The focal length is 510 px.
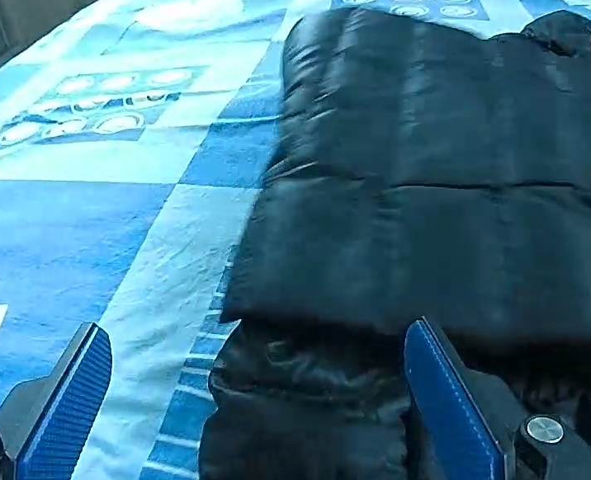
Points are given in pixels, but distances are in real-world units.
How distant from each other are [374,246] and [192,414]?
0.085 m

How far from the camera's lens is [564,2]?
42.8 centimetres

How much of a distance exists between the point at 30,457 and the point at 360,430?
85mm

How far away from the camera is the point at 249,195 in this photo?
0.254 metres

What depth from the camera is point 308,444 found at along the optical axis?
12.6cm

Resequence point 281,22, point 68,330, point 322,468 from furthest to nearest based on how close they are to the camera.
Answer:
point 281,22 > point 68,330 > point 322,468

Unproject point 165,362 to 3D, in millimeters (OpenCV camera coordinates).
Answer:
(-49, 47, 185)

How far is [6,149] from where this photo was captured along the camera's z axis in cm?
33.2

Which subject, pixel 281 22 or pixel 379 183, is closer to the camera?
pixel 379 183

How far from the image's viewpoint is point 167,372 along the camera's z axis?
0.182m

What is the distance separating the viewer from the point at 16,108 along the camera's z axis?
39.1 centimetres

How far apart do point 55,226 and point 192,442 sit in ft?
0.505

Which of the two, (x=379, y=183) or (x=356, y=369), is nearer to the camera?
(x=356, y=369)

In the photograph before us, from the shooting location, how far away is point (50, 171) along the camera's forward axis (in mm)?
296

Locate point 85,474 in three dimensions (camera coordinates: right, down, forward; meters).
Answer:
(-0.071, 0.083, 0.152)

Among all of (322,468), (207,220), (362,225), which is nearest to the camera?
(322,468)

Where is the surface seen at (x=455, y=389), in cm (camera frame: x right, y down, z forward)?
(3.0, 2.8, 8.8)

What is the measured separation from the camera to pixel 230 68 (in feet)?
1.265

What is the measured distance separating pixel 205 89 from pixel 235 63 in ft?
0.163

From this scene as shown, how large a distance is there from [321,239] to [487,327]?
5.8 centimetres

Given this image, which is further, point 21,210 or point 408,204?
point 21,210

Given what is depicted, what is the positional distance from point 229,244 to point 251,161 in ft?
0.216

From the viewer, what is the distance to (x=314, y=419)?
0.130 meters
